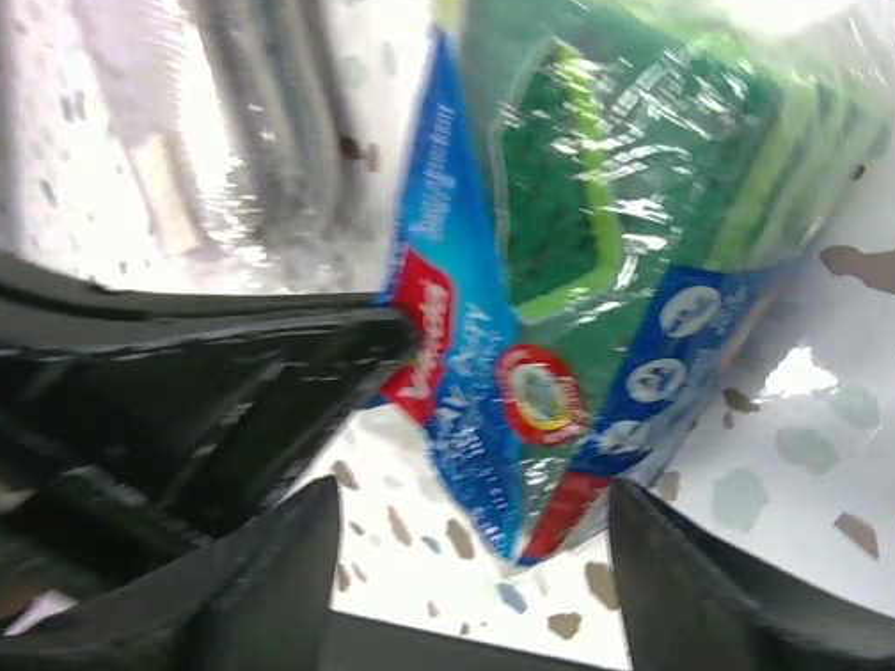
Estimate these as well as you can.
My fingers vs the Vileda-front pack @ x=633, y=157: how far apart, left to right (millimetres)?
right: 28 mm
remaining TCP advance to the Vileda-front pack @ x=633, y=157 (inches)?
roughly 1.1 in
